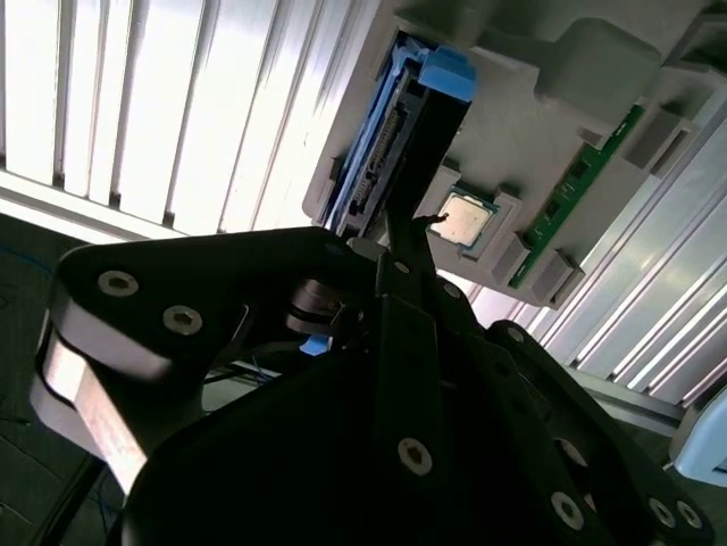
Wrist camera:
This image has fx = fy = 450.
40 inches — is the spot at pixel 616,383 closer than that to the camera?
A: No
B: Yes
B
2.7 inches — is the disk at 382,148 closer than that to the camera?
A: Yes
B: No
B
30 inches — is the spot at pixel 577,307 closer than that to the camera?
A: No
B: Yes
B
23 inches — is the spot at pixel 269,21 closer than that to the camera?
A: No
B: Yes
B
20 inches — is the spot at pixel 84,99 closer than that to the camera?
A: No
B: Yes
B
